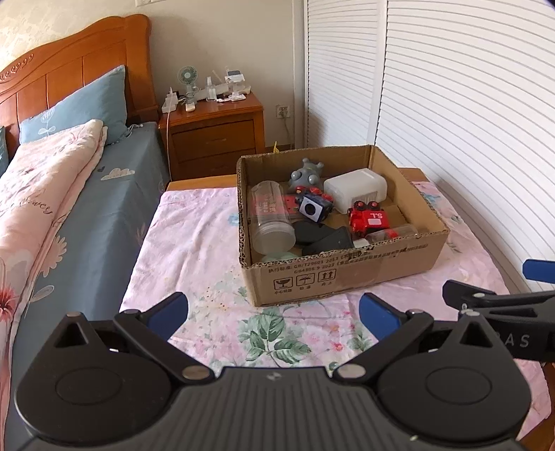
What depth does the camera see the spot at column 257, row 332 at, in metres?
0.282 m
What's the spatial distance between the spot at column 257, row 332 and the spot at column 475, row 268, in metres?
0.331 m
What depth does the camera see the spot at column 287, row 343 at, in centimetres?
27.0 cm
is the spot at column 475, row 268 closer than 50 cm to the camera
yes
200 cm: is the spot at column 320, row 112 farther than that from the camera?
no
